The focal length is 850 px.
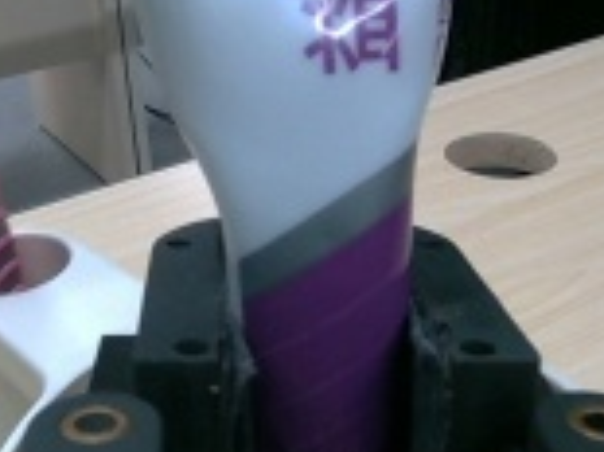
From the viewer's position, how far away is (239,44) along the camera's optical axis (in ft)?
0.257

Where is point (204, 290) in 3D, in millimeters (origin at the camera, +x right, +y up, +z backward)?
(-10, -7, -88)

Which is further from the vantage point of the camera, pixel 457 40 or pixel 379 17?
pixel 457 40

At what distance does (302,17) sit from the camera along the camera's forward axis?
7.8cm

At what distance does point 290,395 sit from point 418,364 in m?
0.013

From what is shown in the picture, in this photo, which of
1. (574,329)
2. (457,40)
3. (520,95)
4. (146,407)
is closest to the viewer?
(146,407)

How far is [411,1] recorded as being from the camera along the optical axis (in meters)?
0.081

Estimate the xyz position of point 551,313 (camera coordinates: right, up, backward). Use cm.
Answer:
(8.2, -2.9, -28.8)

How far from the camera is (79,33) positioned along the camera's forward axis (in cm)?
152.5

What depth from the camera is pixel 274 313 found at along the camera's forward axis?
84 mm

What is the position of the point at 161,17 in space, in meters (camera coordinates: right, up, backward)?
(-0.013, 0.020, -0.080)

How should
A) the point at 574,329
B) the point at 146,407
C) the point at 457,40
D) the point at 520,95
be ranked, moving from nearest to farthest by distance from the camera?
the point at 146,407 < the point at 574,329 < the point at 520,95 < the point at 457,40

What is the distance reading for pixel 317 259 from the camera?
8.2 cm

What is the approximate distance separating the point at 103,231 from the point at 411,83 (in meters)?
0.276

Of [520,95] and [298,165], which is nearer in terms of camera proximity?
[298,165]

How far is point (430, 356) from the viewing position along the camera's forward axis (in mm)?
79

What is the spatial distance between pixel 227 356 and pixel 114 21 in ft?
5.028

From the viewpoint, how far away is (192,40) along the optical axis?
3.12 inches

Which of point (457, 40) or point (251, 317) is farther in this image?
point (457, 40)

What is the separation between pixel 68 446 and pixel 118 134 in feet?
5.441

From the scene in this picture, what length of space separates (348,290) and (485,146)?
1.112 feet

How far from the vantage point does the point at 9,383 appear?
123mm

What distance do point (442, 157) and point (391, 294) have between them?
0.318 meters
